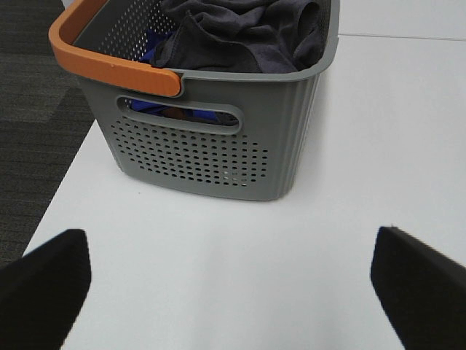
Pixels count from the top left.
**In the gripper's frame of reference, is the large dark charcoal-grey terry towel near 241,33 up or down from the jaws' axis, and how much? A rough figure will do.**
Around 58 mm up, I think.

**In the gripper's frame of reference, is the orange handle near 109,63 up or down from the jaws' axis, and how much? A rough figure will do.**
Around 41 mm up, I think.

**Is it a move to the right to line the TCP up with the orange handle near 109,63? (Y/N)**
N

**Is the orange handle near 109,63 still farther away than 100 mm along the line the tool tip is pointing? (Y/N)**
Y

**In a straight line, how far is the grey perforated plastic basket near 211,157 from the fingertips? A rough figure will do.**
approx 257 mm

**Tell me how much farther the gripper must advance to line up with the large dark charcoal-grey terry towel near 241,33. A rough figure will do.**
438 mm from the fingertips.

**The large dark charcoal-grey terry towel near 241,33, left of the hand or right of it?**
Right, judging by the image.

